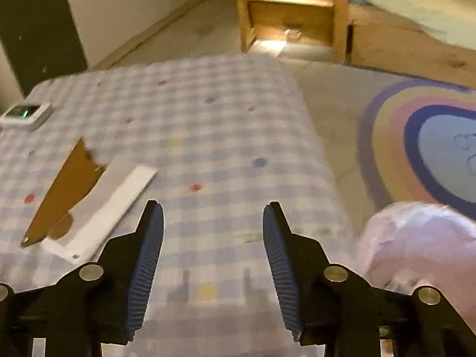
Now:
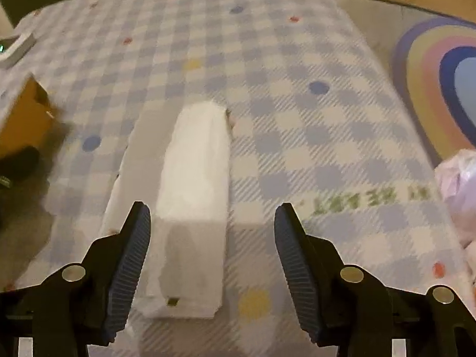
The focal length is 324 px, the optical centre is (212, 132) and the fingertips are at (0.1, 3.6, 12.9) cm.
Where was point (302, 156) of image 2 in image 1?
[242, 208]
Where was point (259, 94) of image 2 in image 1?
[220, 166]
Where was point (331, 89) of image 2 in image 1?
[269, 162]
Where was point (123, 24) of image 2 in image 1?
[124, 105]
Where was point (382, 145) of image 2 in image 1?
[299, 201]
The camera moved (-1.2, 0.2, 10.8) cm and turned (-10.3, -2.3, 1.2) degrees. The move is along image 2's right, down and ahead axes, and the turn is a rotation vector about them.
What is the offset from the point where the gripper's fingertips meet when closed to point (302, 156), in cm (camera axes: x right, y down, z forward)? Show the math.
In image 1: (242, 208)
Lens distortion: small
With the camera's turn undone = (242, 208) rotated by (10.3, 2.3, -1.2) degrees = (255, 148)
Disparity in x = 255 − 302 = -47 px
Pixels from centre = 255 − 212 = 43 px
Depth = (focal length × move right − pixels from centre × move ahead) / disparity = (324 × (-1.2) − 43 × 10.8) / (-47) = (-388.8 − 464.4) / (-47) = -853.2 / (-47) = 18.2 cm
Right of the camera ≈ 5.2 cm
Down from the camera ≈ 1.4 cm
Offset = (right, down, depth) − fingertips = (5.2, 1.4, 18.2) − (0.1, 3.6, 12.9) = (5.1, -2.2, 5.3) cm
Between the fingers? no
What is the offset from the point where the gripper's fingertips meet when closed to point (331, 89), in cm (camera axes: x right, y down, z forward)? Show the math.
In image 1: (269, 162)
Lens distortion: too large to triangulate
Estimated depth ≈ 21.0 cm
Right of the camera ≈ 8.2 cm
Down from the camera ≈ -2.9 cm
Offset = (right, down, depth) − fingertips = (8.2, -2.9, 21.0) − (0.1, 3.6, 12.9) = (8.1, -6.5, 8.1) cm
Between the fingers? no
